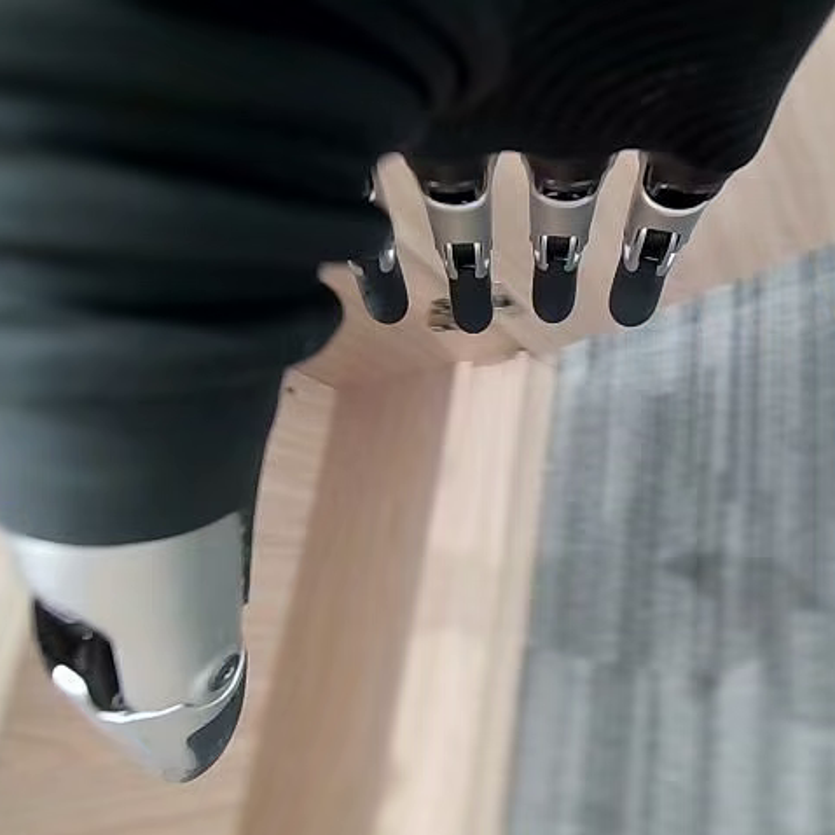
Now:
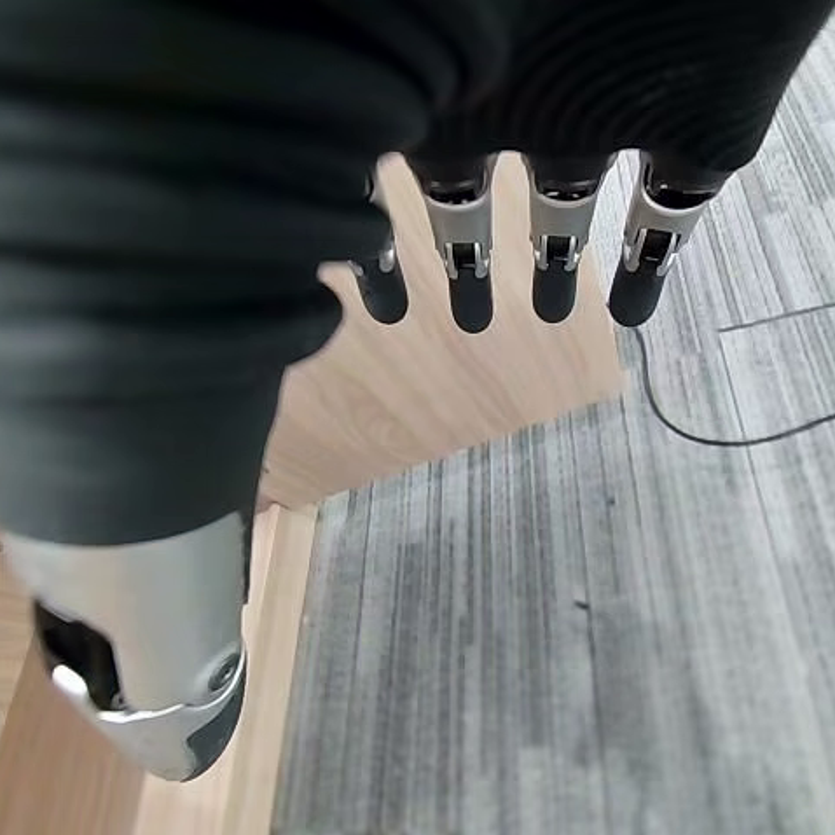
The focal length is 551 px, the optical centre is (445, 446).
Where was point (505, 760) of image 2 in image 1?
[772, 620]
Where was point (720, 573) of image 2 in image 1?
out of view
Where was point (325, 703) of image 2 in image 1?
[567, 544]
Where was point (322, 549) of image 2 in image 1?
[561, 399]
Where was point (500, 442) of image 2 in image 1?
[781, 272]
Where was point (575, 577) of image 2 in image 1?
out of view
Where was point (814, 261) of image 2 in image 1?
out of view
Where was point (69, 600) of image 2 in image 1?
on the gripper
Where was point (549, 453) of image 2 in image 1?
out of view
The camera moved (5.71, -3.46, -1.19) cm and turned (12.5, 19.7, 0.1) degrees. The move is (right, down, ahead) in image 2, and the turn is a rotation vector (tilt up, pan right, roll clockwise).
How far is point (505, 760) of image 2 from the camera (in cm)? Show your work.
In image 1: (772, 620)
Lens distortion: small
Corrected for the turn = (772, 620) rotated by (-12.5, -19.7, -0.1) degrees = (569, 730)
Shift in x = 569 - 505 = 64 px
Pixels from centre = 569 - 445 = 124 px
Depth = (focal length * move right - pixels from centre * move ahead) / shift = (551 * 5.71 - 124 * (-1.19)) / 64 = (3146.21 - (-147.56)) / 64 = 3293.77 / 64 = 51.5 cm
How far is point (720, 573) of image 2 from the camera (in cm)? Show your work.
In image 1: out of view, so can't triangulate
Estimated depth ≈ 52.0 cm
